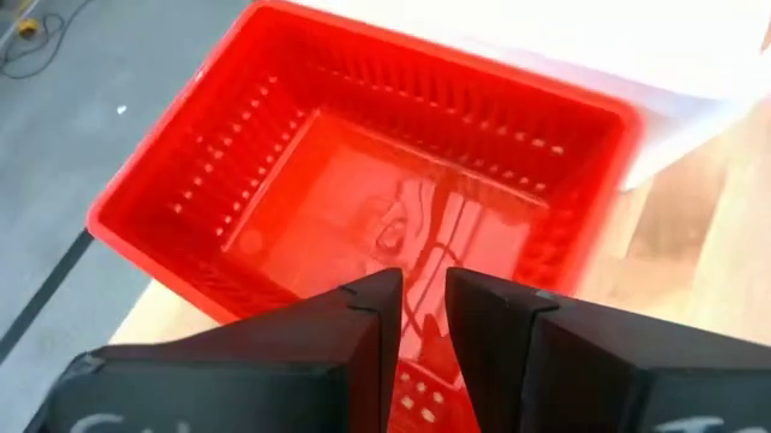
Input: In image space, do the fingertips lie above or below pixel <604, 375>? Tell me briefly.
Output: The fingertips appear above pixel <604, 375> in the picture.
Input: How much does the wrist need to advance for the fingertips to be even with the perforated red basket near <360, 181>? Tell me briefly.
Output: It's 247 millimetres.
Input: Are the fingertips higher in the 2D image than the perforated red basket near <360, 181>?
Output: No.
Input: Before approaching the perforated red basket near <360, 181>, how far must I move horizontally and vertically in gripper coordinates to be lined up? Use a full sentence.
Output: Move the gripper 36 millimetres to the left and 32 millimetres down.
